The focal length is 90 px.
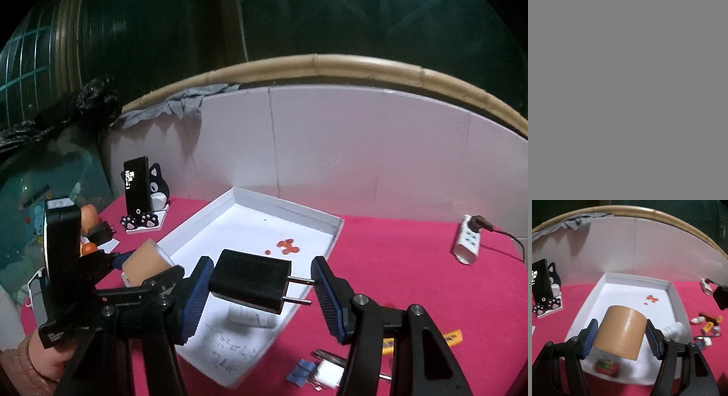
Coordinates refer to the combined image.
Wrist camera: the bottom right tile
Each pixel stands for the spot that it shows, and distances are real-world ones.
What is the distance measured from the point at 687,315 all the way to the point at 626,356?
0.855 ft

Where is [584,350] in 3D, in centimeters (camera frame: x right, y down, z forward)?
(-3.7, 4.3, 6.1)

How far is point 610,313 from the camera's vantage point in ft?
0.298

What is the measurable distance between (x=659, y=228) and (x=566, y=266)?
35.4 centimetres

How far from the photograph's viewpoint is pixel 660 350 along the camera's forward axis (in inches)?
2.60

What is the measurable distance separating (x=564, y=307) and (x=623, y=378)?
0.810 feet

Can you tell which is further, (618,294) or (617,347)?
(618,294)

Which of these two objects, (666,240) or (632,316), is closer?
(632,316)

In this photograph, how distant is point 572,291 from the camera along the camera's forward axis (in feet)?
0.937

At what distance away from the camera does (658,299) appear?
0.974 ft

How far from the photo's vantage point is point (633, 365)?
0.470 ft

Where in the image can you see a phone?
(540, 281)

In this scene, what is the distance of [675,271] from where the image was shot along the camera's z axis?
378 millimetres

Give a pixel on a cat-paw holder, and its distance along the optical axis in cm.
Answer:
[547, 308], 18.8 cm

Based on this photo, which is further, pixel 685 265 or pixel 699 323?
pixel 685 265

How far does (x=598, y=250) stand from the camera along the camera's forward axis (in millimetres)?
261

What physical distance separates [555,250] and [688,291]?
545mm

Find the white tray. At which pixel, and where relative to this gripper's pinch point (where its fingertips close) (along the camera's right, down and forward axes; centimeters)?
(636,278), offset (3.8, -10.5, 19.7)

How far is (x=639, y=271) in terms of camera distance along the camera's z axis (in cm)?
34.6

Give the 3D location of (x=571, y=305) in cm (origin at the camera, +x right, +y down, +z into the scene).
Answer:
(-17.4, 2.3, 23.8)
